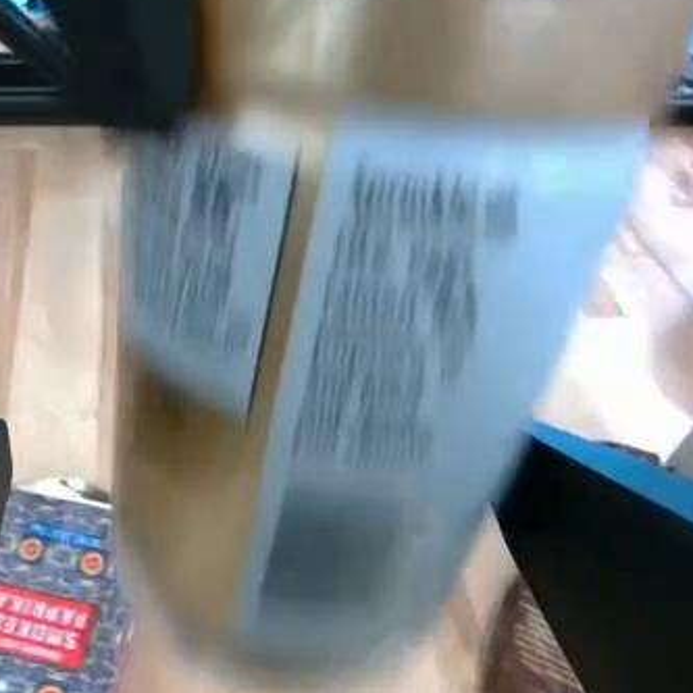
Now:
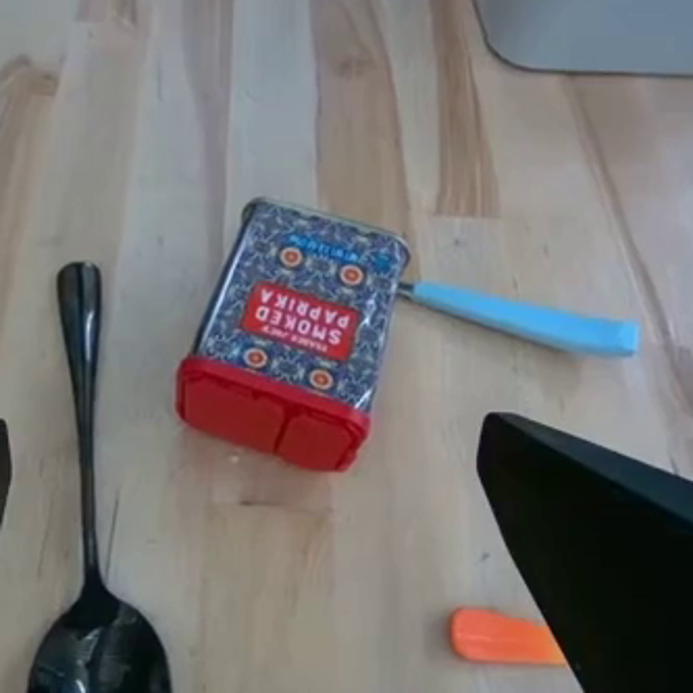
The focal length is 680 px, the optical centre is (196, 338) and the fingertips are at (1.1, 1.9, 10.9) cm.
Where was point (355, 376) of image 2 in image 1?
[89, 688]
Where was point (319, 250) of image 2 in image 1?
[61, 539]
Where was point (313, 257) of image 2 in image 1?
[54, 547]
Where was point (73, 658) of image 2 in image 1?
out of view
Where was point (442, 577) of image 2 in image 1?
out of view
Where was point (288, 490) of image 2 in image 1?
out of view
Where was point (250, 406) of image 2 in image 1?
out of view
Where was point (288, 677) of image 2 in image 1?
out of view
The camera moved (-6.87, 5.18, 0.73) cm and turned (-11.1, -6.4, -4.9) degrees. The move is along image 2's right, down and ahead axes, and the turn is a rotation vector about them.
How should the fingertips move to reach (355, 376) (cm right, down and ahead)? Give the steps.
Same point in image 1: (89, 688)
Lens distortion: small
With the camera's turn undone = (89, 688) rotated by (11.1, 6.4, 4.9) degrees = (149, 525)
Shift in x = 149 - 355 = -206 px
Pixels from centre = 149 - 196 = -47 px
Depth = (focal length · move right - pixels from centre · move ahead) / shift = (680 · (-6.87) - (-47) · 0.73) / (-206) = (-4671.6 - (-34.31)) / (-206) = -4637.29 / (-206) = 22.5 cm
Right of the camera = (x - centre x) · depth / focal length = (355 - 196) · 22.5 / 680 = 5.3 cm
Down from the camera = (y - centre y) · depth / focal length = (376 - 338) · 22.5 / 680 = 1.3 cm
From the fingertips = (right, down, depth) - fingertips = (5.3, 1.3, 22.5) - (1.1, 1.9, 10.9) = (4.2, -0.6, 11.6) cm
Between the fingers? no
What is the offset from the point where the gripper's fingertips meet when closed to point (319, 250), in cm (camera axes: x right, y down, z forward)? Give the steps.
Same point in image 1: (61, 539)
Lens distortion: small
With the camera's turn undone = (61, 539) rotated by (11.1, 6.4, 4.9) degrees = (132, 392)
Shift in x = 132 - 319 = -187 px
Pixels from centre = 132 - 196 = -64 px
Depth = (focal length · move right - pixels from centre · move ahead) / shift = (680 · (-6.87) - (-64) · 0.73) / (-187) = (-4671.6 - (-46.72)) / (-187) = -4624.88 / (-187) = 24.7 cm
Right of the camera = (x - centre x) · depth / focal length = (319 - 196) · 24.7 / 680 = 4.5 cm
Down from the camera = (y - centre y) · depth / focal length = (250 - 338) · 24.7 / 680 = -3.2 cm
From the fingertips = (right, down, depth) - fingertips = (4.5, -3.2, 24.7) - (1.1, 1.9, 10.9) = (3.4, -5.1, 13.8) cm
Between the fingers? no
